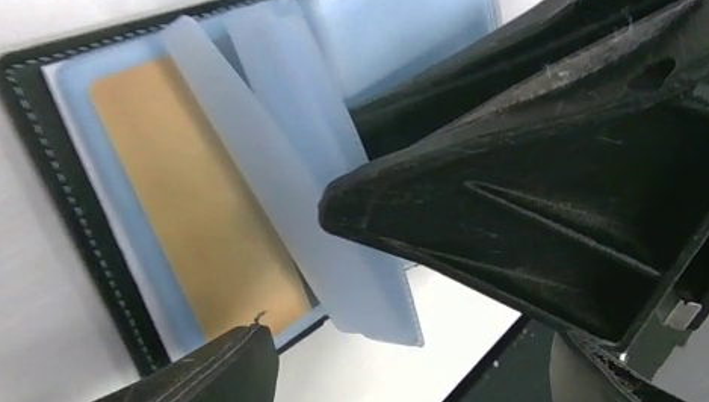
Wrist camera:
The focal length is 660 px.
For my depth test, please say which of the point at (629, 197) and the orange-gold credit card @ (195, 200) is the farther object.
[A] the orange-gold credit card @ (195, 200)
[B] the point at (629, 197)
A
Is it the case that the point at (699, 367) is closer to the camera than the card holder @ (30, 95)?
[A] No
[B] Yes
A
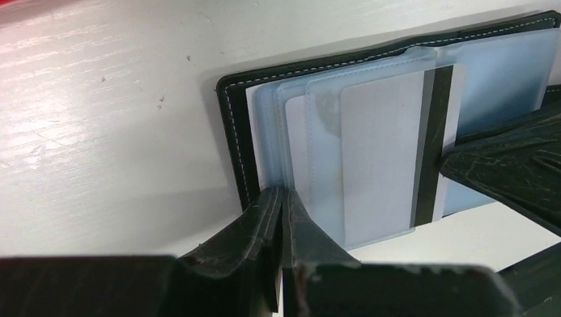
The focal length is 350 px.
Is it the case that the point at (11, 104) is closer to the camera than the point at (392, 45)?
[A] Yes
[B] No
A
